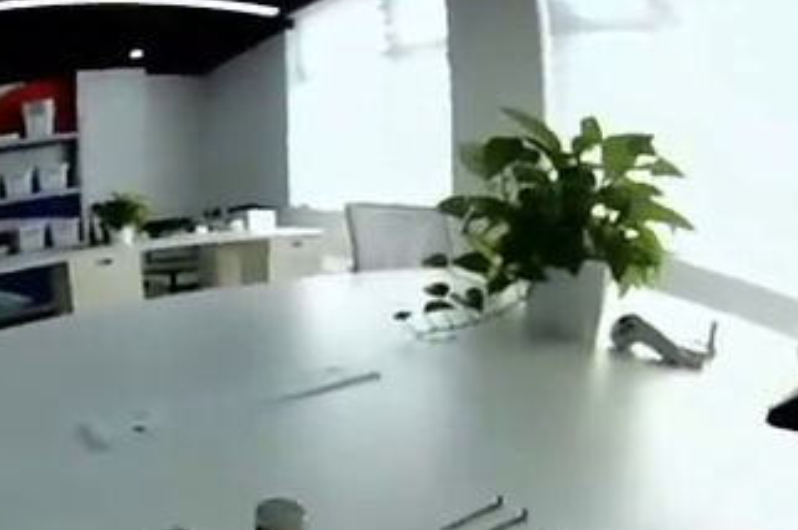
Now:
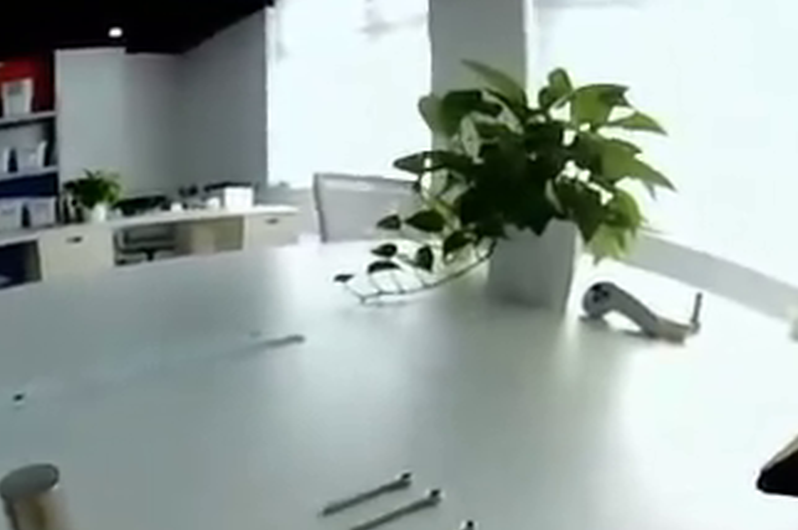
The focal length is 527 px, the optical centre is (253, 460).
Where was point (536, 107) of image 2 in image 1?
[569, 152]
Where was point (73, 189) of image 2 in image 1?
[99, 211]
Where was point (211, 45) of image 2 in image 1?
[232, 68]
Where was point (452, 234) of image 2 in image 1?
[496, 274]
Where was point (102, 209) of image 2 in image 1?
[129, 231]
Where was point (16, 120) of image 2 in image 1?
[38, 140]
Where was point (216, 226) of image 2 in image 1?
[241, 249]
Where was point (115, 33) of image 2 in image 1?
[136, 55]
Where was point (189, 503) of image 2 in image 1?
[334, 524]
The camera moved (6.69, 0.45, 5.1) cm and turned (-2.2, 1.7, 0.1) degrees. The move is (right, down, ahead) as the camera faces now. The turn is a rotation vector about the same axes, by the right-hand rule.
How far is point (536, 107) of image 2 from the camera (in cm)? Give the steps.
Same point in image 1: (569, 152)
Lens distortion: too large to triangulate
Estimated depth ≈ 53.2 cm
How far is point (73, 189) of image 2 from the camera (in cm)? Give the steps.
Same point in image 1: (99, 211)
Lens distortion: too large to triangulate
Estimated depth ≈ 286.0 cm
